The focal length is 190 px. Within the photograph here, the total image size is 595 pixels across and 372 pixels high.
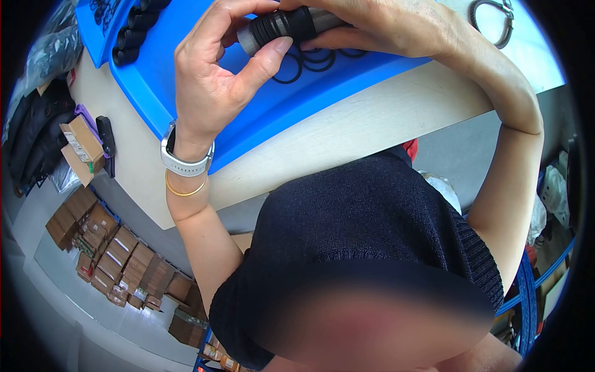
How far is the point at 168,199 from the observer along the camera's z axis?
25.5 centimetres

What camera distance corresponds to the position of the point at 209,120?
13.3 cm

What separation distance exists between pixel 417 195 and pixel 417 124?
89 mm

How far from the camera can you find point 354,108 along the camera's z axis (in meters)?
0.198

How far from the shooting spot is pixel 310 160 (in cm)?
25.7

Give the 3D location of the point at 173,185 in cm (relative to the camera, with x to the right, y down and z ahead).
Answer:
(-16.1, 0.6, 22.5)

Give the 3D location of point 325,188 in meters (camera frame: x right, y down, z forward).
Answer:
(0.041, 0.009, 0.222)

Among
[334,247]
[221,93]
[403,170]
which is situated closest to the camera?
[221,93]

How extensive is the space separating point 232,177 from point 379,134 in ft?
0.758

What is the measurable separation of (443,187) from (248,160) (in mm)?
1148

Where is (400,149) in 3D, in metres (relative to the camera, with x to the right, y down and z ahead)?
(0.229, -0.067, 0.349)

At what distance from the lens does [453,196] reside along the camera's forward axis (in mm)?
839

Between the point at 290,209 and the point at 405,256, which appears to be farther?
the point at 290,209

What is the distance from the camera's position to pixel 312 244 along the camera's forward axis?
0.177 meters

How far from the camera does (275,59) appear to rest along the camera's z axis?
0.368 ft

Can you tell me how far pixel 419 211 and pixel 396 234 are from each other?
3.1 centimetres

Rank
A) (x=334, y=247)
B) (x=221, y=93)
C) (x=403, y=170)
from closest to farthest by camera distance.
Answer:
(x=221, y=93)
(x=334, y=247)
(x=403, y=170)

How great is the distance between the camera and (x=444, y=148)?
33.10 inches

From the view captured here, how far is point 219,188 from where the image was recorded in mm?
329

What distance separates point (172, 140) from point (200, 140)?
5.3 cm

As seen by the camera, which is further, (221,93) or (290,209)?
(290,209)

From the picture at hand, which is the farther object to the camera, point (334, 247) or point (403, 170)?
point (403, 170)

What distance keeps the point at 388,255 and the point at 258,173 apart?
214 millimetres
